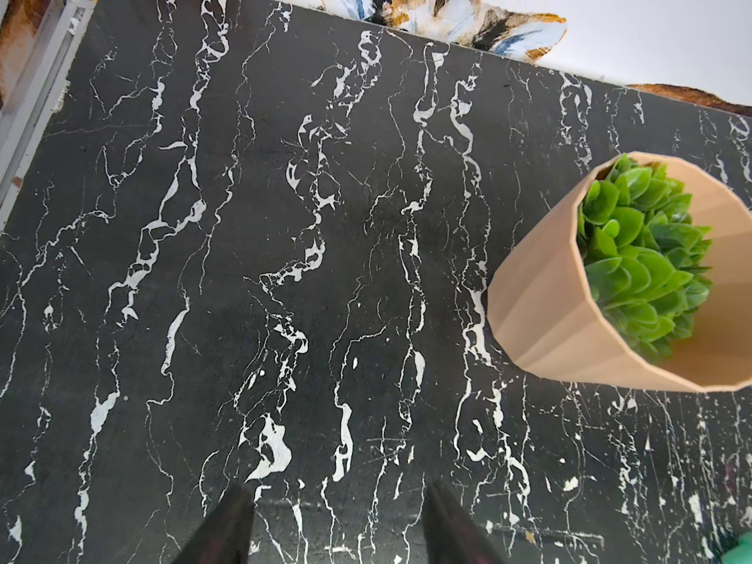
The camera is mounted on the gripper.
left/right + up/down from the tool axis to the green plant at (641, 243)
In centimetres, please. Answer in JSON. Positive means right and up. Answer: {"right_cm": 16.3, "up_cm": 3.0}
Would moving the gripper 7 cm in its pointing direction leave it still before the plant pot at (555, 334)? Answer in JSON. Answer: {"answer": true}
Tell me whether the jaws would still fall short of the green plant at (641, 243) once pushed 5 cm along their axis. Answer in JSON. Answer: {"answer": true}
